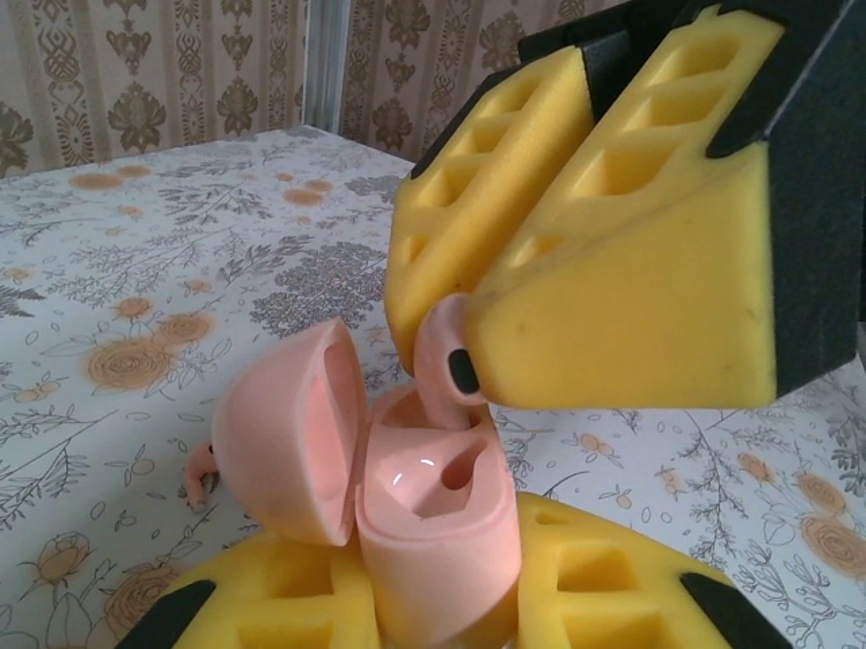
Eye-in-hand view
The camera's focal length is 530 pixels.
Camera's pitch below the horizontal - 33°
